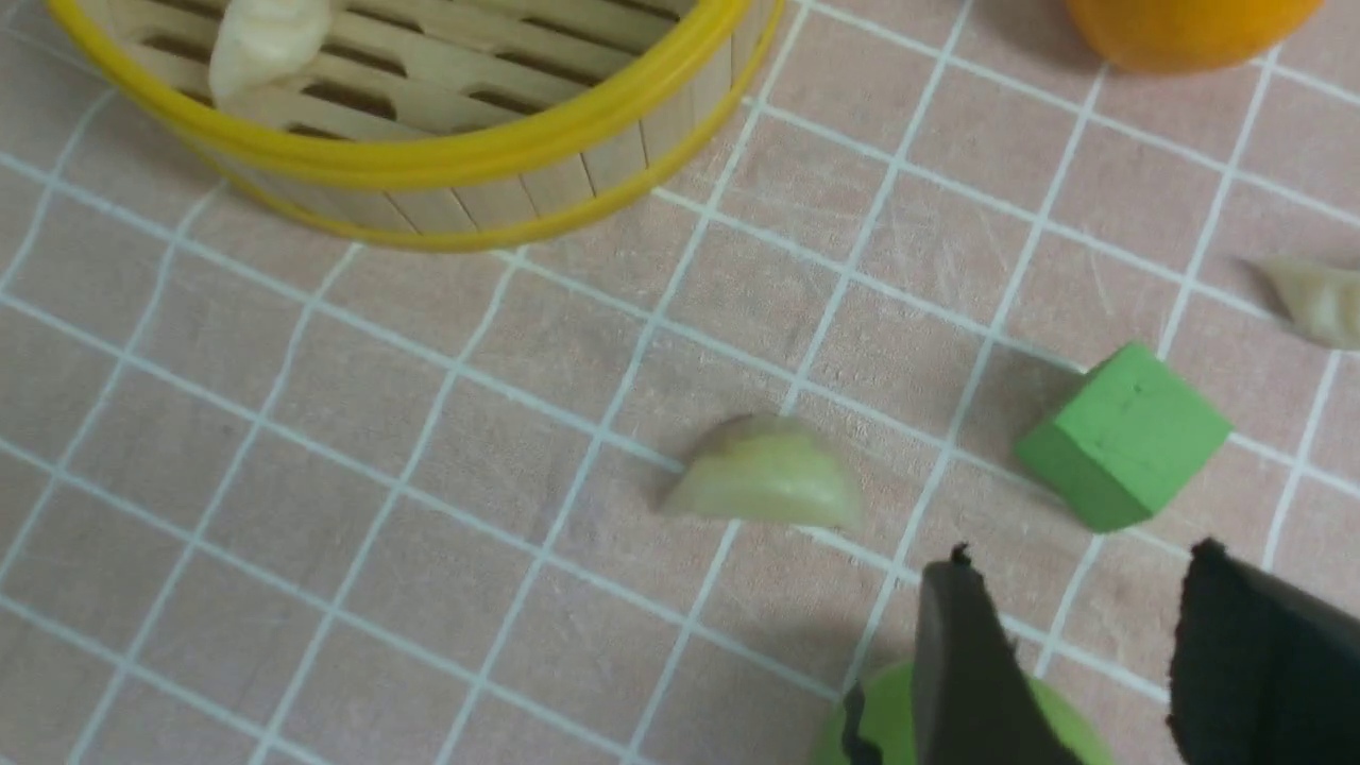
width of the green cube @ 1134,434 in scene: 46 mm
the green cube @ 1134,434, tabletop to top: 38 mm
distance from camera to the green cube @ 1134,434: 257 mm
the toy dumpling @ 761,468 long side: 48 mm
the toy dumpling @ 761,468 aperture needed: 32 mm
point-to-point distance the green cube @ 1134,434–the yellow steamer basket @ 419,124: 218 mm
